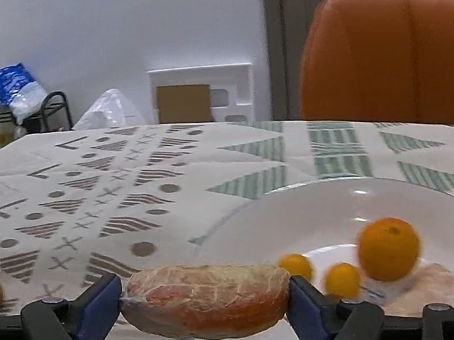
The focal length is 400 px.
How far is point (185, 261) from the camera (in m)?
0.279
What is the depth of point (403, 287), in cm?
22.2
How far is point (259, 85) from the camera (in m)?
1.669
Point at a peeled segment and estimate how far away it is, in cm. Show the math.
Position in the image: (213, 302)
Edges: (121, 304), (287, 301)
Span in pixels = sqrt((287 - 121)^2 + (304 - 301)^2) = 166 px
Real span ≈ 5.4 cm
Distance = focal length * real span / span in pixels = 400 * 5.4 / 166 = 13.0 cm
